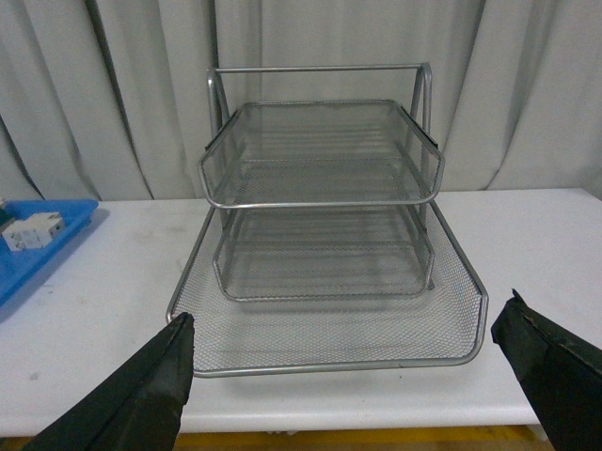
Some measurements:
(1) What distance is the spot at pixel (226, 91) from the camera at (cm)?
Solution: The camera is 61.2 cm from the spot at pixel (226, 91).
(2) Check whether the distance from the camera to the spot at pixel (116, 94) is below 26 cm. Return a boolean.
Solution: False
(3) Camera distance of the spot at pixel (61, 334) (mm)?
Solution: It's roughly 446 mm from the lens.
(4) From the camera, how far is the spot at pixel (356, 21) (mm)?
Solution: Approximately 559 mm.
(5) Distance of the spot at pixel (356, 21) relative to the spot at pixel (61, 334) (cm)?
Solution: About 58.7 cm.
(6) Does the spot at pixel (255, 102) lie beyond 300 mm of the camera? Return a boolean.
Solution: True
